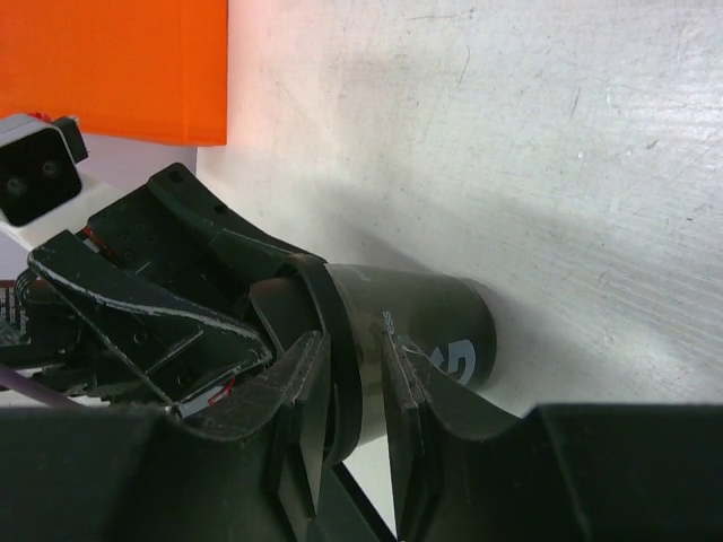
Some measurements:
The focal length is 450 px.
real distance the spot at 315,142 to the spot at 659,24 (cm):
25.4
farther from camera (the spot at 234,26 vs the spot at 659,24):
spot at 234,26
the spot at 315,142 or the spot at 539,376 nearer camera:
spot at 539,376
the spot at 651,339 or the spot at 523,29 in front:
spot at 651,339
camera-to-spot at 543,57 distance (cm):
18.8
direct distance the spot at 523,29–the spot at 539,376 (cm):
15.5
